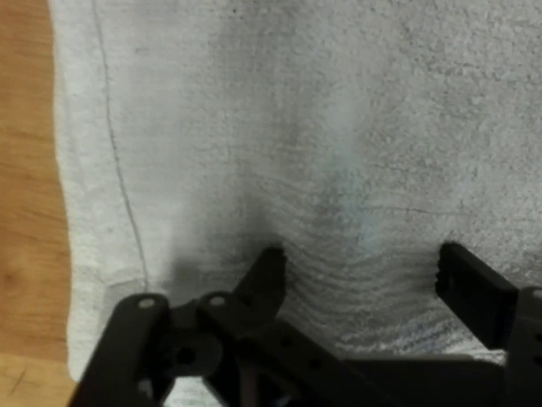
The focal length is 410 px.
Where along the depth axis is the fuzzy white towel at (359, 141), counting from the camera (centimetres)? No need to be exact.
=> Approx. 14 cm
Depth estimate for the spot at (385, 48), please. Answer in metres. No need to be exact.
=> Approx. 0.14 m
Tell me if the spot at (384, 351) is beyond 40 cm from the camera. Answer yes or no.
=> No
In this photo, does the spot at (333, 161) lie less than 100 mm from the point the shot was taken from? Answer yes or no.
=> No
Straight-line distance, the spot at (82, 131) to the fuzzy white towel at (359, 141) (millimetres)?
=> Approx. 95 mm
